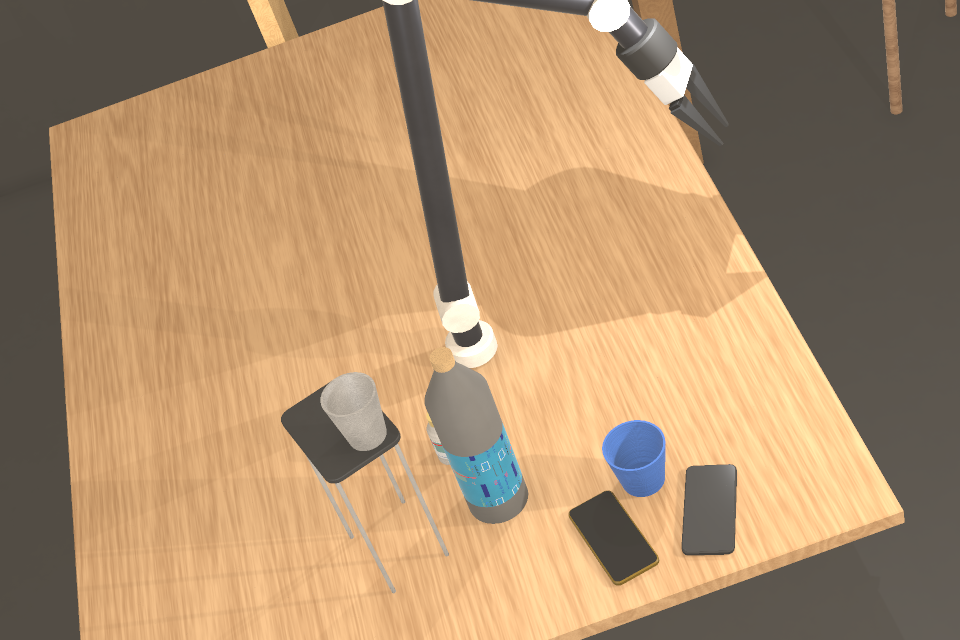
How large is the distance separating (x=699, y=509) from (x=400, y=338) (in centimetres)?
61.2

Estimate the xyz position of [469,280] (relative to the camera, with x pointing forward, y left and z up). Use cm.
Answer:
(250.5, 1.7, 6.5)

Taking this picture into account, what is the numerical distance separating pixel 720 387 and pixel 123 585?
0.920 meters

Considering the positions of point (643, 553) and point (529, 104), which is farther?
point (529, 104)

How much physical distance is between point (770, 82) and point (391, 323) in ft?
5.593

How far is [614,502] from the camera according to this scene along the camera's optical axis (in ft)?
6.952

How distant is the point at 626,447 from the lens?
214.1cm

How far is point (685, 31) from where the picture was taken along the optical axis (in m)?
4.048

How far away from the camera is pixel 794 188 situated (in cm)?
354.6

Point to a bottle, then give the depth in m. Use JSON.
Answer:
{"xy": [474, 440], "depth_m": 2.025}

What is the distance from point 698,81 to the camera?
2.195 metres

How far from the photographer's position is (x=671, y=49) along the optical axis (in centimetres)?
211.6

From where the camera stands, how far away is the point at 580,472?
218.0 centimetres

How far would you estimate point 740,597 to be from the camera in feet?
9.341

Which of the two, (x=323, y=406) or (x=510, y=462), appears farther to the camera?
(x=510, y=462)

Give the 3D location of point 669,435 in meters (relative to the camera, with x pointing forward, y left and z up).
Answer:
(2.185, -0.270, -0.165)

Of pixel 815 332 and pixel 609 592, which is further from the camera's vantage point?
pixel 815 332

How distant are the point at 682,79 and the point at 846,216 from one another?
4.616 ft

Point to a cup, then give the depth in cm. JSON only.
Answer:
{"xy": [636, 456], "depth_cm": 215.4}
